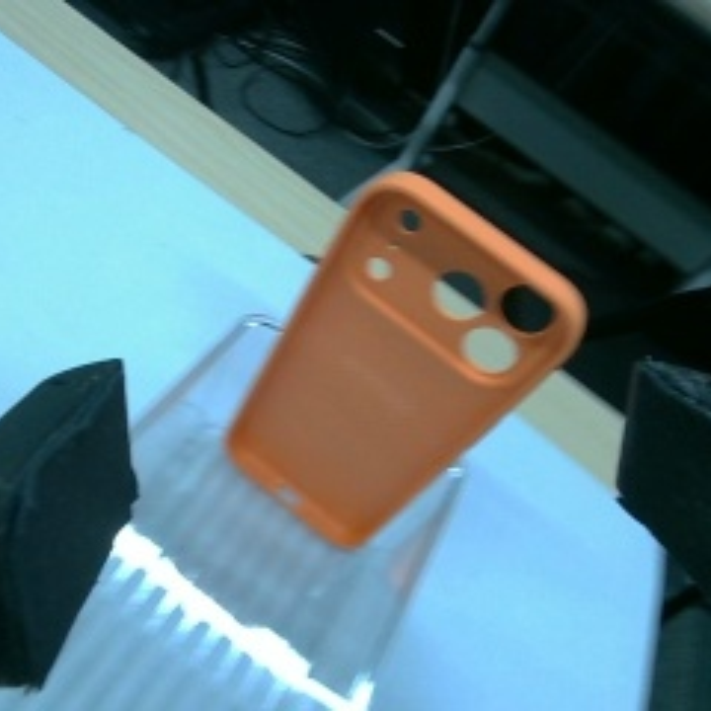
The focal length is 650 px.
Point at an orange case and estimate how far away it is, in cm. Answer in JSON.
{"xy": [377, 392], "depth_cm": 22.5}
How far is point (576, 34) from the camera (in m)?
1.546
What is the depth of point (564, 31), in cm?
155.4
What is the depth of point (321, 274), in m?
0.207
